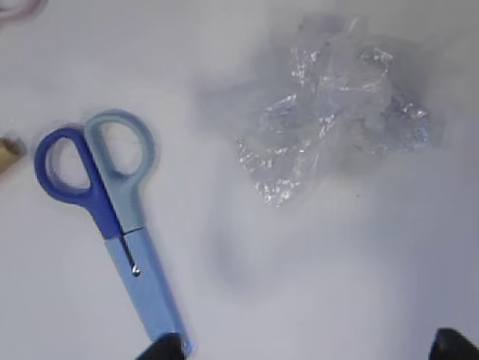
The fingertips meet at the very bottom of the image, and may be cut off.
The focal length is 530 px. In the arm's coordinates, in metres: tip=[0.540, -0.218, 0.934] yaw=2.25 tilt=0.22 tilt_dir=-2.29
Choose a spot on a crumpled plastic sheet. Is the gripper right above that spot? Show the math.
Crumpled plastic sheet: pixel (331, 102)
Where the gripper would land: (310, 227)
Gap right in the image ≈ 0.010 m
Gap up in the image ≈ 0.059 m
Image right, in the arm's axes = (cos(yaw), sin(yaw)) = (cos(2.25), sin(2.25)) = (-0.628, 0.778)
Image up, in the arm's axes = (-sin(yaw), cos(yaw)) = (-0.778, -0.628)
Move = gap right * image right + gap up * image up = 0.010 * (-0.628, 0.778) + 0.059 * (-0.778, -0.628) = (-0.052, -0.029) m
Target = tip + move = (0.540, -0.218) + (-0.052, -0.029) = (0.488, -0.247) m
Length of the move = sqrt((-0.052)^2 + (-0.029)^2) = 0.060 m
Lined up (within 0.02 m)? 0.060 >= 0.02, so no
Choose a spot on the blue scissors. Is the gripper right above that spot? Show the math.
Blue scissors: pixel (112, 211)
Where the gripper would land: (310, 227)
Gap right in the image ≈ -0.093 m
Gap up in the image ≈ 0.008 m
Image right, in the arm's axes = (cos(yaw), sin(yaw)) = (cos(2.25), sin(2.25)) = (-0.628, 0.778)
Image up, in the arm's axes = (-sin(yaw), cos(yaw)) = (-0.778, -0.628)
Move = gap right * image right + gap up * image up = -0.093 * (-0.628, 0.778) + 0.008 * (-0.778, -0.628) = (0.052, -0.077) m
Target = tip + move = (0.540, -0.218) + (0.052, -0.077) = (0.592, -0.295) m
Length of the move = sqrt(0.052^2 + (-0.077)^2) = 0.093 m
Lined up (within 0.02 m)? 0.093 >= 0.02, so no
